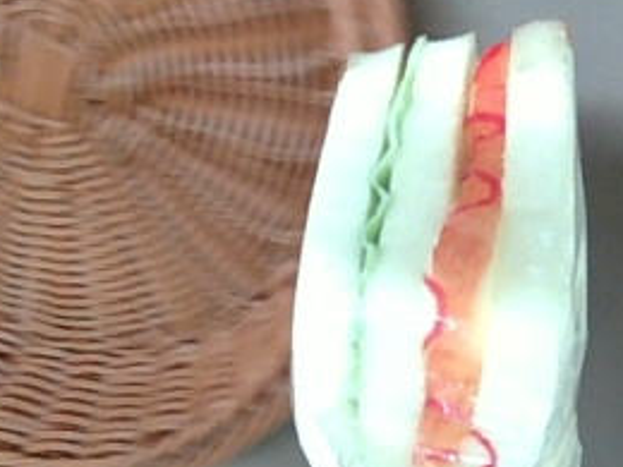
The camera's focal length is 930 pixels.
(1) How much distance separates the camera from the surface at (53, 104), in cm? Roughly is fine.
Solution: ~37 cm.
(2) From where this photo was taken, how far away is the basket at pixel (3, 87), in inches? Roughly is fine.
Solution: ~15 in.
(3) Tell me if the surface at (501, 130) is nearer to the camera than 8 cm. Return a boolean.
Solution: False
